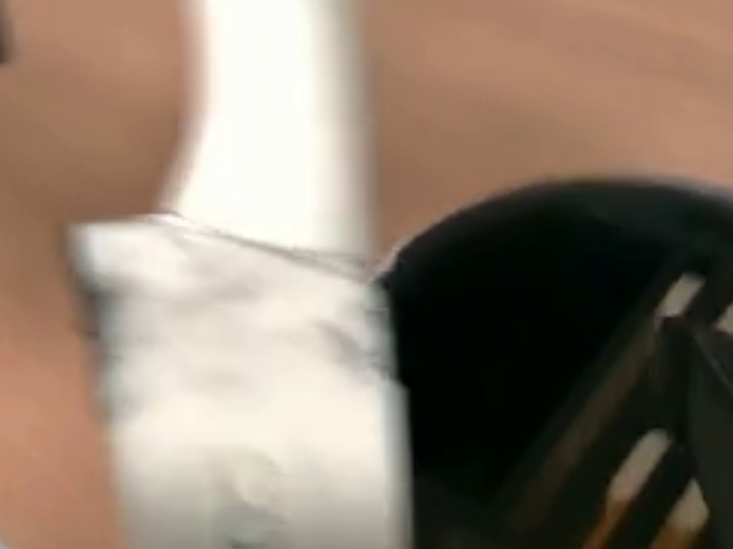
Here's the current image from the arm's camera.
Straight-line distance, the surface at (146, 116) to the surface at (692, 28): 38.1 centimeters.
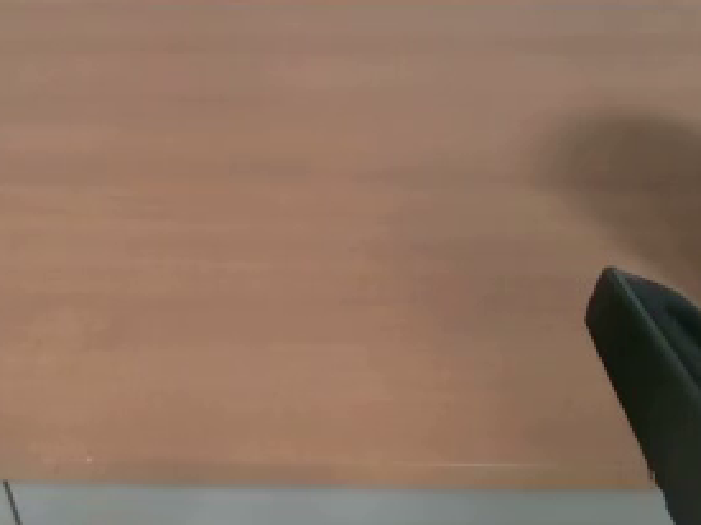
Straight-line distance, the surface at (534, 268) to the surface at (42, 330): 29.8 centimeters.
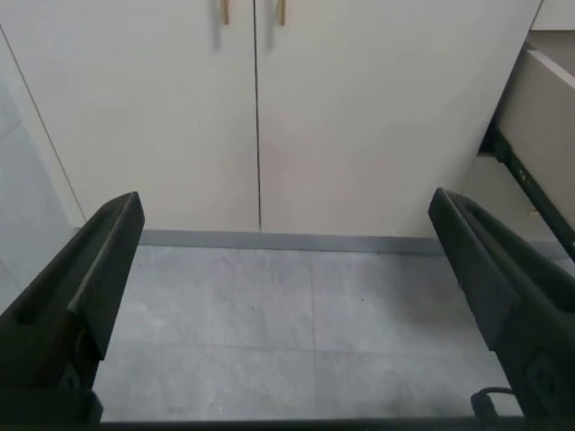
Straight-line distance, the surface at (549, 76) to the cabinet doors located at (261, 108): 44.6 centimeters.
